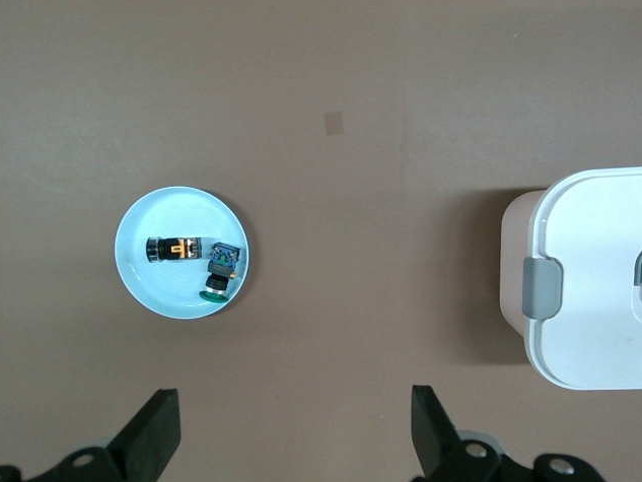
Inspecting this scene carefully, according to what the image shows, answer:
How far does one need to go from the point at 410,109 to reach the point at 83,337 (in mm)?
569

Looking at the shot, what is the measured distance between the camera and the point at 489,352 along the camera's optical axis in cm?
56.8

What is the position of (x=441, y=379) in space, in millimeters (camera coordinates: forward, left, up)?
(574, -178, -203)

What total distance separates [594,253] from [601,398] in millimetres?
317

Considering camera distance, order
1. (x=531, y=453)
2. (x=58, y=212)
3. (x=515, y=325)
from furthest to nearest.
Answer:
(x=531, y=453) > (x=58, y=212) > (x=515, y=325)

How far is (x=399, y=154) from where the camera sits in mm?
535

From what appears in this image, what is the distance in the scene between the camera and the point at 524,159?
0.534 meters

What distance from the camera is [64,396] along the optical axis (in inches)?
23.03

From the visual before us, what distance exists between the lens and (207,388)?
1.907 ft

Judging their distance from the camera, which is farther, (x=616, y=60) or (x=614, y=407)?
(x=614, y=407)

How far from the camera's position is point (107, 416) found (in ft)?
1.931

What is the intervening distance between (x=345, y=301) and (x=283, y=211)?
15.5cm

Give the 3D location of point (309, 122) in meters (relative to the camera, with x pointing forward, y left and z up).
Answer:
(0.532, 0.015, 0.160)

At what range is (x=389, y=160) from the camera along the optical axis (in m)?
0.536

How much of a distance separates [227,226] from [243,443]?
1.088ft

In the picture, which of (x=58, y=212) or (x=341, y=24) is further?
(x=58, y=212)

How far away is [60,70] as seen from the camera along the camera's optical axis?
0.528 metres

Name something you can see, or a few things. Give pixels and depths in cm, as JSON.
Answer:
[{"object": "white rounded lidded box", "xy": [592, 283], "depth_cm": 39.9}]
